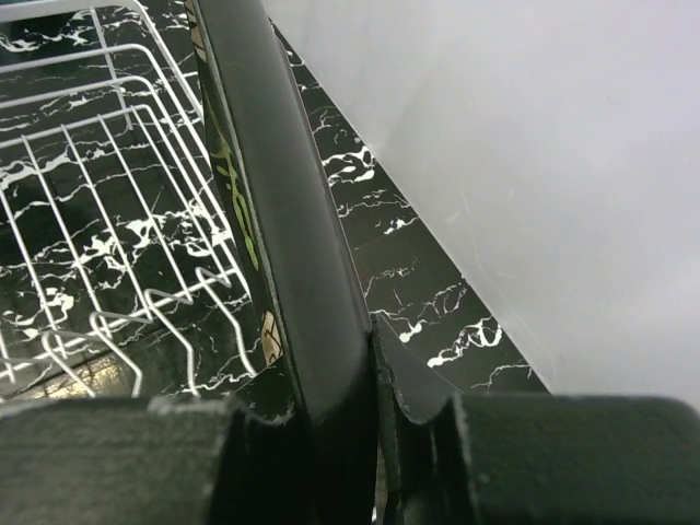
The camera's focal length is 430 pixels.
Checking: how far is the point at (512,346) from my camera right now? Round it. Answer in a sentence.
The point at (512,346) sits about 40 cm away.

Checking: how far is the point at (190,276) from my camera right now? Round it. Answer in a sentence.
The point at (190,276) sits about 36 cm away.

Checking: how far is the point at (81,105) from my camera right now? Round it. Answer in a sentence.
The point at (81,105) sits about 41 cm away.

